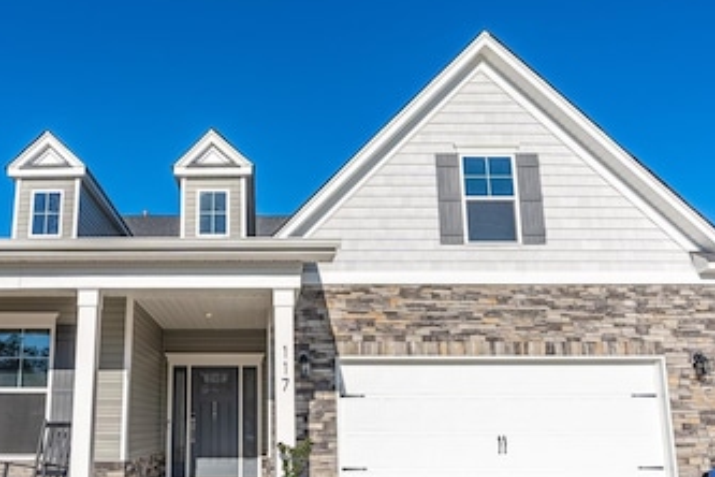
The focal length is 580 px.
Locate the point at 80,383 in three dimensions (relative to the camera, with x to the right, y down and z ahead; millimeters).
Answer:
(-3206, 1675, 6075)

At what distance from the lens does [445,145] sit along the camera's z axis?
9.81 meters

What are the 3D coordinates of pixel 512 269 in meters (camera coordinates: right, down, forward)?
(2.21, 0.53, 9.32)

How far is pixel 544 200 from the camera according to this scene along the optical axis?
32.2 feet

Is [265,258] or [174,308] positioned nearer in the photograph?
[265,258]

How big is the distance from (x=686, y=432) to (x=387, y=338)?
445 centimetres

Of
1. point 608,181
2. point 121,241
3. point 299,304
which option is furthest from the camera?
point 608,181

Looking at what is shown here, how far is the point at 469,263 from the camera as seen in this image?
9226 millimetres

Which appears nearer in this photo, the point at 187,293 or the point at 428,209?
the point at 187,293

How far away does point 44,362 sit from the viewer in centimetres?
831

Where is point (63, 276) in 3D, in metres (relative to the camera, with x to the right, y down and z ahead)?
(-3.60, 0.45, 6.51)

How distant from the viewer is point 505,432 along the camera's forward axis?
28.3 feet

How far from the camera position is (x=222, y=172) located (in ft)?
32.8

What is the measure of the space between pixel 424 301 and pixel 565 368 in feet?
7.45

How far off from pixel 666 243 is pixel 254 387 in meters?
7.08

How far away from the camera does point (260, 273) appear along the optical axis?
701 centimetres

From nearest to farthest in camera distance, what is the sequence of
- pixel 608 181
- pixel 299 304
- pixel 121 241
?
pixel 121 241
pixel 299 304
pixel 608 181

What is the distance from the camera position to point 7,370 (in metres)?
8.16

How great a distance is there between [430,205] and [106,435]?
6028 millimetres

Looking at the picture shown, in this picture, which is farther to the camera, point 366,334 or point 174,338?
point 174,338

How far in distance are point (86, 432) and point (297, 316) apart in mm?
3465

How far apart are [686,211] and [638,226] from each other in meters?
0.68

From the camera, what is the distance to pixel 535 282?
367 inches
